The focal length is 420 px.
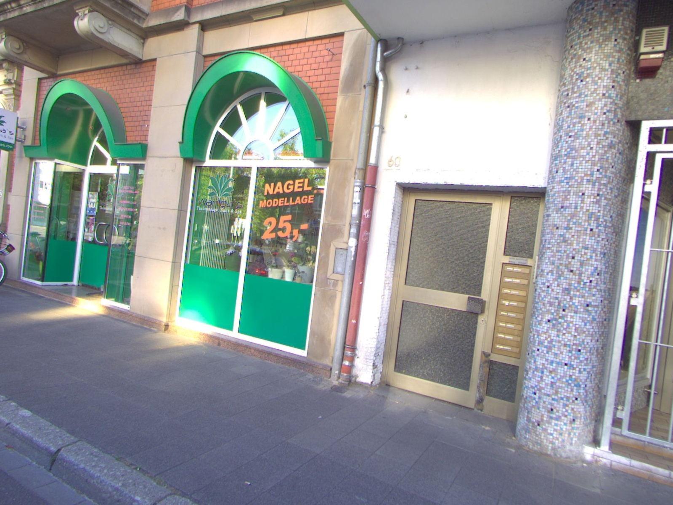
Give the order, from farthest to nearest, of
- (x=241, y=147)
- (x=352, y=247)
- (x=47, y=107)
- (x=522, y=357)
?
(x=47, y=107) → (x=241, y=147) → (x=352, y=247) → (x=522, y=357)

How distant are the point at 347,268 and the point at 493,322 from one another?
1629 mm

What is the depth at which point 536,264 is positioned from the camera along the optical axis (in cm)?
367

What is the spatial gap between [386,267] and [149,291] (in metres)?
3.67

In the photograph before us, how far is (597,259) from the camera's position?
3.28 metres

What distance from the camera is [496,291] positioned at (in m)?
4.21

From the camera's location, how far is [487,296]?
425 cm

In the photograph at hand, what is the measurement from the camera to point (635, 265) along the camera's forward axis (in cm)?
323

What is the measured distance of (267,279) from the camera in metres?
5.74

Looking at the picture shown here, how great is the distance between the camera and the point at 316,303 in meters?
4.88

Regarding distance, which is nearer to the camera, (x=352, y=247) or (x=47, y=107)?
(x=352, y=247)

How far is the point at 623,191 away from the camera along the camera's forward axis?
3419 mm

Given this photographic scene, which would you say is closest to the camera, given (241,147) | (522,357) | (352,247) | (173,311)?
(522,357)

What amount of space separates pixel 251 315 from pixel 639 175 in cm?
432

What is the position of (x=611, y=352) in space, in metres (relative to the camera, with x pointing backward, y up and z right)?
(-3.49, -0.83, 2.36)

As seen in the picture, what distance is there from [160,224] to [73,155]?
3330 millimetres

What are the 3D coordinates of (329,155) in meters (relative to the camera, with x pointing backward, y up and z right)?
(-4.88, 1.08, -0.08)

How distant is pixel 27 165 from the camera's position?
26.7 feet

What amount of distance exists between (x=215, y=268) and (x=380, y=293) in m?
3.08

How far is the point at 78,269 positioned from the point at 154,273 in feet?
10.4

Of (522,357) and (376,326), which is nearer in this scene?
(522,357)

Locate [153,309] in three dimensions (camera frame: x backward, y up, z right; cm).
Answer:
(-607, -81, -266)

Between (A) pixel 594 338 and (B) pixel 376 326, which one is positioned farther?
(B) pixel 376 326
